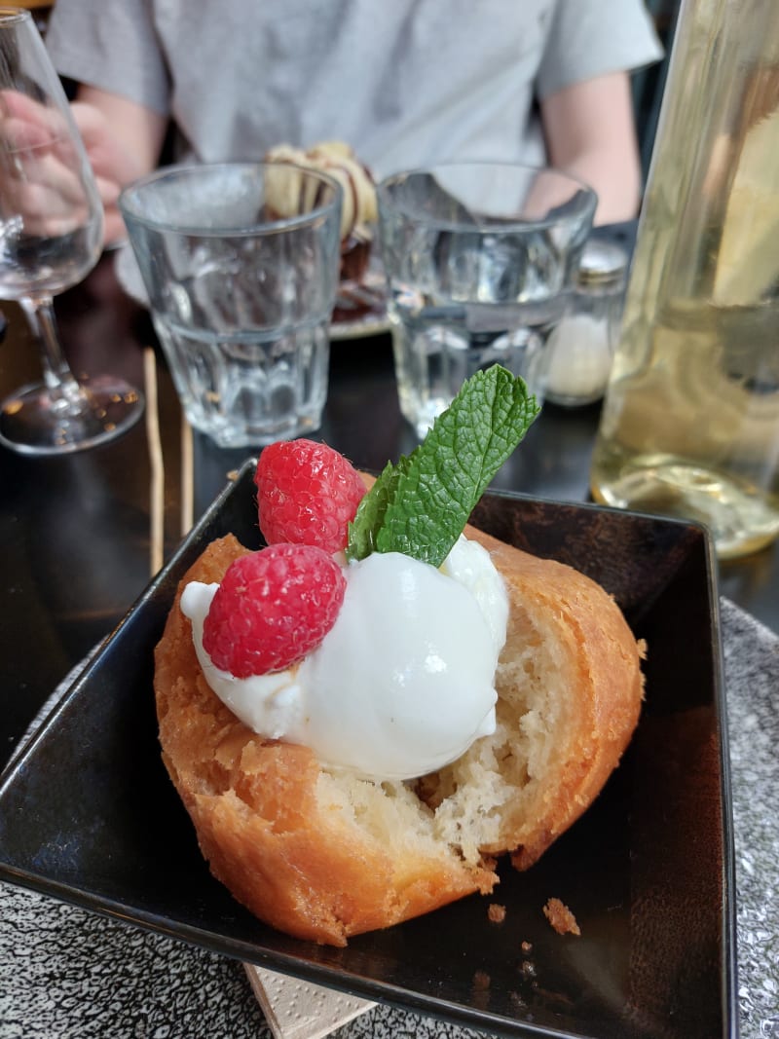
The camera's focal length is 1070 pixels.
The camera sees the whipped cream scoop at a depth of 7.5 in.
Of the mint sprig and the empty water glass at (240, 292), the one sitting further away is the empty water glass.
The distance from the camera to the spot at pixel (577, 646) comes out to 8.3 in.
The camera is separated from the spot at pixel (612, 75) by 20.5 in.
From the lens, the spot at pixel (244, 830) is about 7.3 in away.
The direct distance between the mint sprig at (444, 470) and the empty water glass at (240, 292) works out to 6.6 in.
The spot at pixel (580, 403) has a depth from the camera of 14.3 in.
